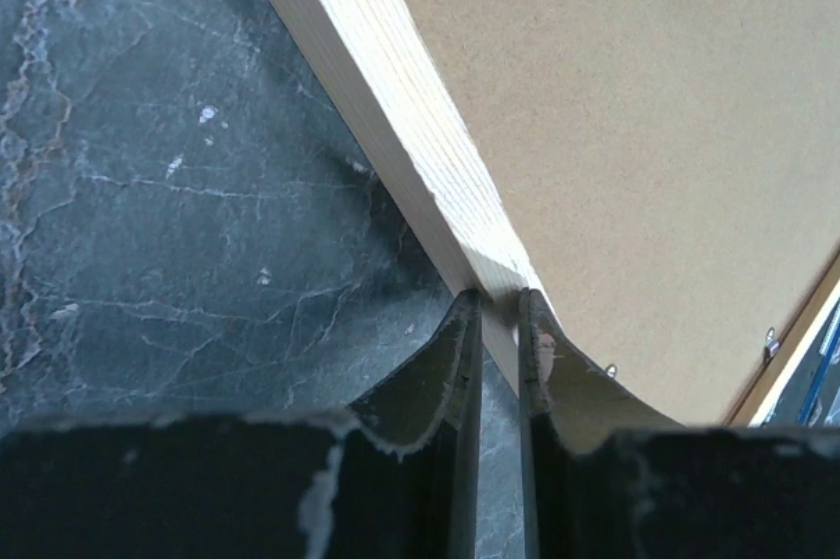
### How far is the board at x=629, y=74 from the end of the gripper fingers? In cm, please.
7.7

